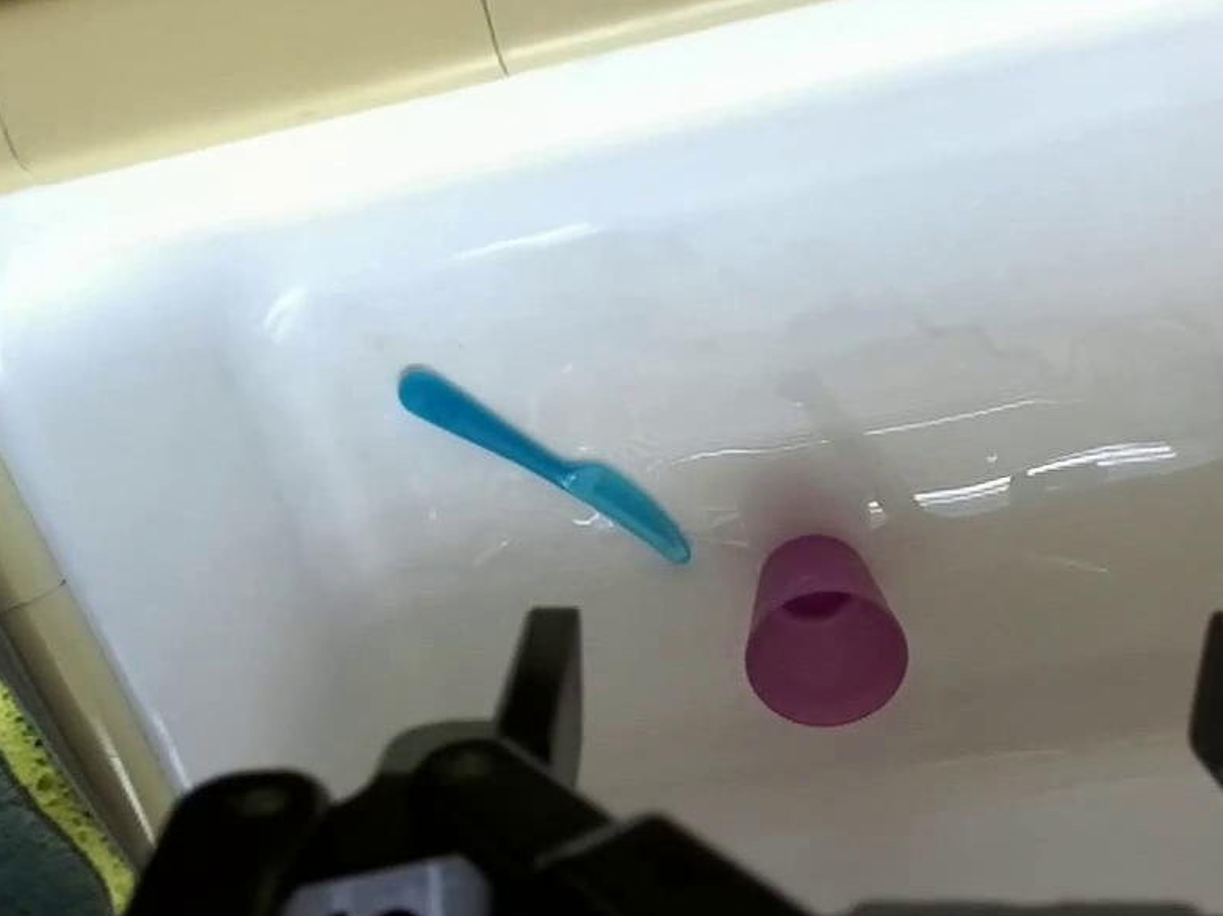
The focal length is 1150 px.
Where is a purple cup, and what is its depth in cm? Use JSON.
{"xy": [829, 650], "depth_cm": 55.0}
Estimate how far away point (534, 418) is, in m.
0.582
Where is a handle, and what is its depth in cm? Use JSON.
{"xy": [440, 403], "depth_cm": 57.8}
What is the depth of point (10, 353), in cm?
42.9
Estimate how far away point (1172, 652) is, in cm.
62.9
